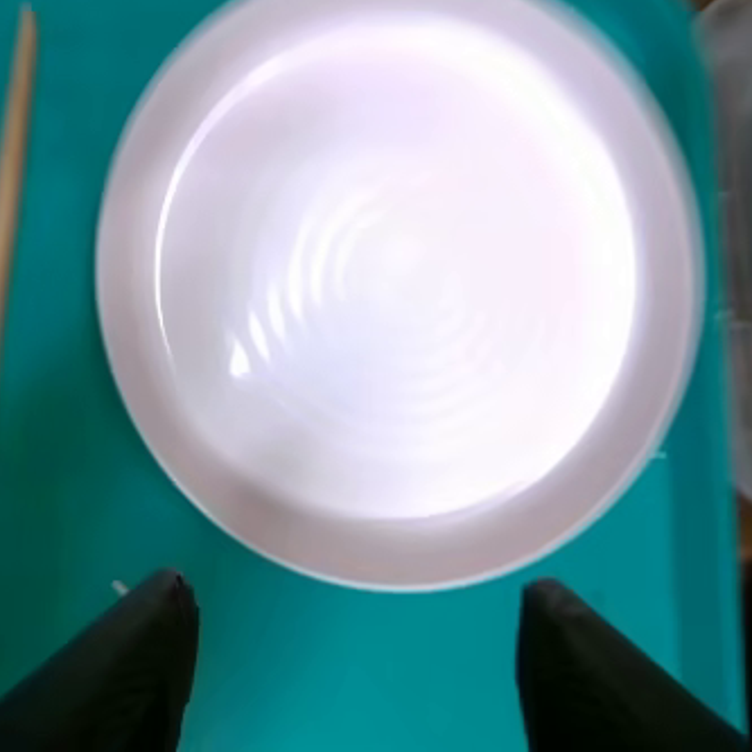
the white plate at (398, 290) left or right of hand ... right
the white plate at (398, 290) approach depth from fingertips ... 5.7 in
